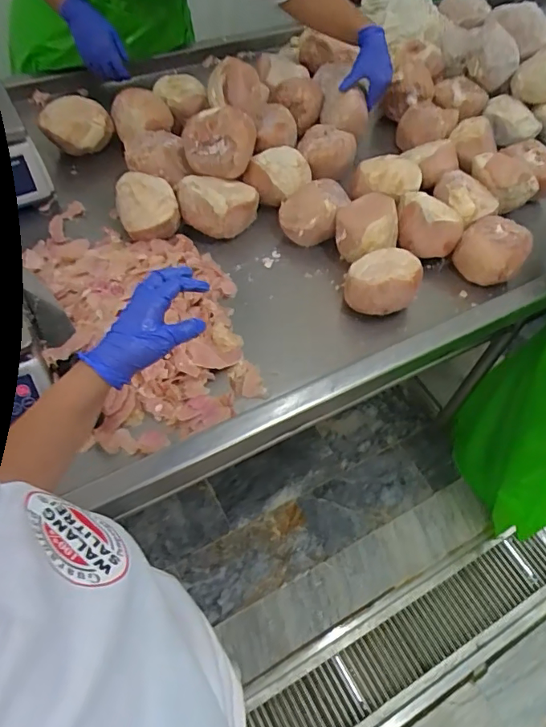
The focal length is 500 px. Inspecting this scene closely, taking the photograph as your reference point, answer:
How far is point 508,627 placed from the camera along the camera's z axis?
4.558 ft

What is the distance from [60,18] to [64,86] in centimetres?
15.6

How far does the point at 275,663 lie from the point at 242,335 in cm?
92.4

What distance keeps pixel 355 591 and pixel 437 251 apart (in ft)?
3.211

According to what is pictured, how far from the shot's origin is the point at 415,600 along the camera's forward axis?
143.5 centimetres

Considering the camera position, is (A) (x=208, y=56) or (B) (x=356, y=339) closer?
(B) (x=356, y=339)

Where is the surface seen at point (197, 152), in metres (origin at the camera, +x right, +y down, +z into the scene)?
(-0.148, -0.416, 0.990)

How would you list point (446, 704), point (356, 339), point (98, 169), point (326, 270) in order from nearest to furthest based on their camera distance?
point (356, 339) → point (326, 270) → point (98, 169) → point (446, 704)

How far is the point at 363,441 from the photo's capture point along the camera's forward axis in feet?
5.492

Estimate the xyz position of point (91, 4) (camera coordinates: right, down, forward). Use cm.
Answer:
(-40.0, -78.9, 110.6)

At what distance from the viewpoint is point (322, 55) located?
1272 mm

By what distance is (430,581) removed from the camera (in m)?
1.459

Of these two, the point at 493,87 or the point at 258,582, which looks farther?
the point at 258,582

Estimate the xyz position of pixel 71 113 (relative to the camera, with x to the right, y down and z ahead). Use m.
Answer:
(-0.426, -0.530, 1.066)

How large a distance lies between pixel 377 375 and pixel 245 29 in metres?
1.166

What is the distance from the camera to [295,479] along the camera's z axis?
158.6cm

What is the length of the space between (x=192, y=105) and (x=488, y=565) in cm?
147.5

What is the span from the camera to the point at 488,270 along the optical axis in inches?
35.60

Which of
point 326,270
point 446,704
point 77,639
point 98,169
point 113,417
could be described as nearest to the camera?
point 77,639

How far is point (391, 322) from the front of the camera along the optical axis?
883 mm

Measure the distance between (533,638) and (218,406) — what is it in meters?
1.209

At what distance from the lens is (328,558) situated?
144.5 centimetres
